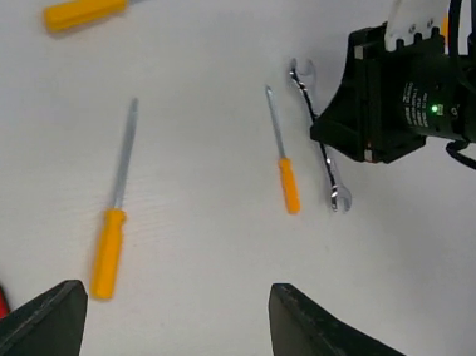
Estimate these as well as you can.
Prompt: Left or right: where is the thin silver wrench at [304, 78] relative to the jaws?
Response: Right

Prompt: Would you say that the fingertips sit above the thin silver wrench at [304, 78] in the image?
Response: No

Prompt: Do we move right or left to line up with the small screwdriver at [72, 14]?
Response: Left

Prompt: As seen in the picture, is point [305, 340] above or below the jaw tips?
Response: Below

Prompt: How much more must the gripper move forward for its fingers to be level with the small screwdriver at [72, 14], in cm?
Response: 27.0 centimetres

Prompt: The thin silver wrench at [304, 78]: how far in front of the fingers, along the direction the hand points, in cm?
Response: 33.3 centimetres

